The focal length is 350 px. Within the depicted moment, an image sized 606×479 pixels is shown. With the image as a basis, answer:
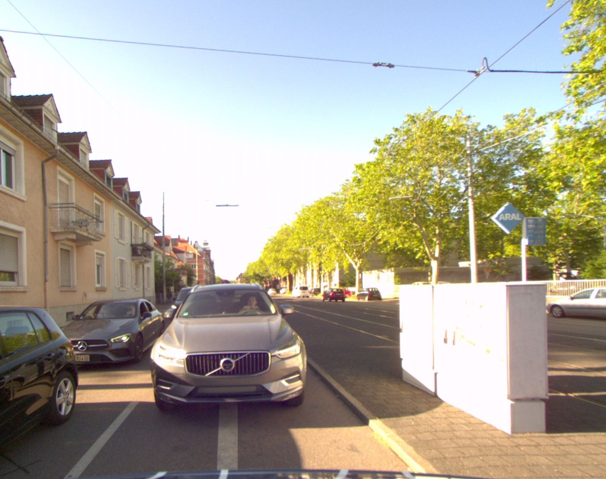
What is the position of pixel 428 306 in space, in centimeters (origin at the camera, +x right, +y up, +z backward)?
(152, -87, -485)

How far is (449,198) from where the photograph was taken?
32.8 meters

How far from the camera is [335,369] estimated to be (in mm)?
6696

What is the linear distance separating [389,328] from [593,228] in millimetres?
47606

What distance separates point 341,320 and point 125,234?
16338 millimetres

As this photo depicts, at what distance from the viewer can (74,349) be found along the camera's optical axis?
5.92 meters

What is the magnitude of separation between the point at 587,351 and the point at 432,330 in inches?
243

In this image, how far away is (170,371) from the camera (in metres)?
3.53

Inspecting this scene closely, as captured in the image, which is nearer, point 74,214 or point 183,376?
point 183,376

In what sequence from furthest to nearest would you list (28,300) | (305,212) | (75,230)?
(305,212), (75,230), (28,300)

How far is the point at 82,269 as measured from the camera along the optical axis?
15.6 metres

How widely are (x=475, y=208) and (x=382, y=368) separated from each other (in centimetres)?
2789

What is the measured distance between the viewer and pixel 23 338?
3271mm

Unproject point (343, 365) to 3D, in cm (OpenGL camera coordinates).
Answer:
(75, -249, -702)

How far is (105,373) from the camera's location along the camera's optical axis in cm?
643

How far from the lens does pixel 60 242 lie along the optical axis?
521 inches

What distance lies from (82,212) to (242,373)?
13425 millimetres

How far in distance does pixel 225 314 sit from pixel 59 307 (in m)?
10.6

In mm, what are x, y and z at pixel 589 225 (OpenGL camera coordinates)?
(32293, 924, -50621)

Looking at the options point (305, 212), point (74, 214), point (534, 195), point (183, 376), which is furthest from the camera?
point (305, 212)

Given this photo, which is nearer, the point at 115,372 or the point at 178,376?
the point at 178,376

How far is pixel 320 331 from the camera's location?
12.3 meters
